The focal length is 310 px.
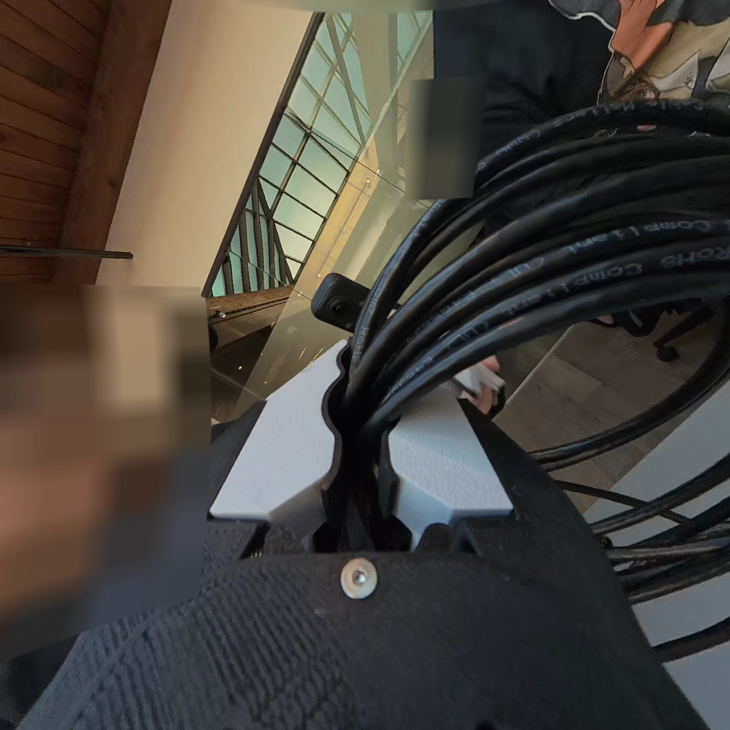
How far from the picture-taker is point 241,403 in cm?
275.1

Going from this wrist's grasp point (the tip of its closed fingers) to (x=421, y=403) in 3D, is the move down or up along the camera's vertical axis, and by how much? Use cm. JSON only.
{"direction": "down", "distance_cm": 2.5}

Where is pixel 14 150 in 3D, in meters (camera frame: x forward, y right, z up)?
(1.720, -1.967, 1.203)

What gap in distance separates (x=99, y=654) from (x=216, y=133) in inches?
102.66

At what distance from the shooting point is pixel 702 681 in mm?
337

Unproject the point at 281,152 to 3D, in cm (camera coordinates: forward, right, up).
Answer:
(225.2, -61.6, 156.4)

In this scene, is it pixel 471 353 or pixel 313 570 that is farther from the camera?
pixel 471 353

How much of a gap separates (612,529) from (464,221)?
0.499 feet

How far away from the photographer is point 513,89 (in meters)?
0.439

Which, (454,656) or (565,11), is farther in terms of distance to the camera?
(565,11)

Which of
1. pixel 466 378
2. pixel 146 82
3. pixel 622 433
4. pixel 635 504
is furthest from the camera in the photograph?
pixel 146 82

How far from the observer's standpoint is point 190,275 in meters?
2.262

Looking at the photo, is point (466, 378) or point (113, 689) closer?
point (113, 689)

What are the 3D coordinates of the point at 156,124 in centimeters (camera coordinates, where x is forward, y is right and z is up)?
(196.6, -133.7, 154.4)

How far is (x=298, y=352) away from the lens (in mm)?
2430

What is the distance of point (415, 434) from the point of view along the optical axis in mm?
82

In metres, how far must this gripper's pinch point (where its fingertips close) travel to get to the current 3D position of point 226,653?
0.124

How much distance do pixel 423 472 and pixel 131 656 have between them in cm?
5.7

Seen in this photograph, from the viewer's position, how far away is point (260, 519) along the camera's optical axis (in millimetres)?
63

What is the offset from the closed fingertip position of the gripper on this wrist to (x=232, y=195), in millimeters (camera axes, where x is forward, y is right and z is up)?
(1916, -893, 1131)

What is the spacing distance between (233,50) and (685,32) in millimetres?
2348

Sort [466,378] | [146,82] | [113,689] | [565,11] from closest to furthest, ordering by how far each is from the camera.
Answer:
1. [113,689]
2. [466,378]
3. [565,11]
4. [146,82]

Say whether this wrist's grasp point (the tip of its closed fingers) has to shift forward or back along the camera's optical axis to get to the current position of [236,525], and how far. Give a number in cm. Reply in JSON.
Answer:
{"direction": "back", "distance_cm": 9.1}

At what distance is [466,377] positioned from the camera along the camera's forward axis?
0.167 m

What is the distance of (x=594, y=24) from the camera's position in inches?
15.56

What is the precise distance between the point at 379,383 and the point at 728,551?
0.151 m

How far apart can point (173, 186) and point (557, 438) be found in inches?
114.33
